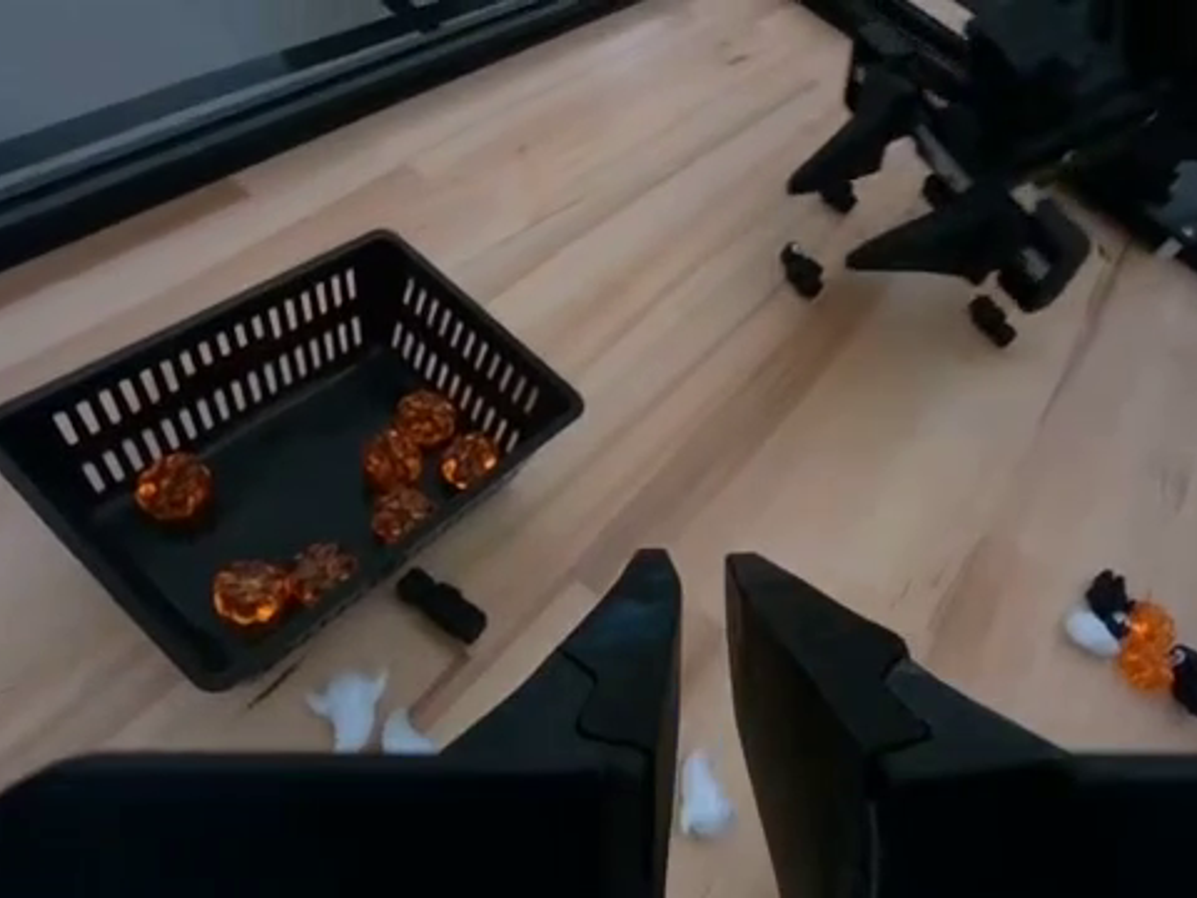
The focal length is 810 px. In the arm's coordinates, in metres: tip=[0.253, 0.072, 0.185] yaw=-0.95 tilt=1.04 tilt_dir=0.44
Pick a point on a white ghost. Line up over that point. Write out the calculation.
White ghost: pixel (347, 699)
Going straight down, the gripper lands at: (491, 876)
Gap right in the image ≈ -0.054 m
Gap up in the image ≈ 0.046 m
Image right, in the arm's axes = (cos(yaw), sin(yaw)) = (cos(-0.95), sin(-0.95)) = (0.582, -0.813)
Image up, in the arm's axes = (-sin(yaw), cos(yaw)) = (0.813, 0.582)
Move = gap right × image right + gap up × image up = -0.054 × (0.582, -0.813) + 0.046 × (0.813, 0.582) = (0.006, 0.071) m
Target = tip + move = (0.253, 0.072) + (0.006, 0.071) = (0.259, 0.143) m
Distance to move = √(0.006² + 0.071²) = 0.071 m
Already lined up (within 0.02 m)? 0.071 ≥ 0.02, so no
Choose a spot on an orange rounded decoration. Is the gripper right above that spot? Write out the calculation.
Orange rounded decoration: pixel (175, 477)
Going straight down, the gripper lands at: (491, 876)
Gap right in the image ≈ -0.129 m
Gap up in the image ≈ 0.116 m
Image right, in the arm's axes = (cos(yaw), sin(yaw)) = (cos(-0.95), sin(-0.95)) = (0.582, -0.813)
Image up, in the arm's axes = (-sin(yaw), cos(yaw)) = (0.813, 0.582)
Move = gap right × image right + gap up × image up = -0.129 × (0.582, -0.813) + 0.116 × (0.813, 0.582) = (0.019, 0.172) m
Target = tip + move = (0.253, 0.072) + (0.019, 0.172) = (0.272, 0.244) m
Distance to move = √(0.019² + 0.172²) = 0.173 m
Lined up (within 0.02 m)? 0.173 ≥ 0.02, so no
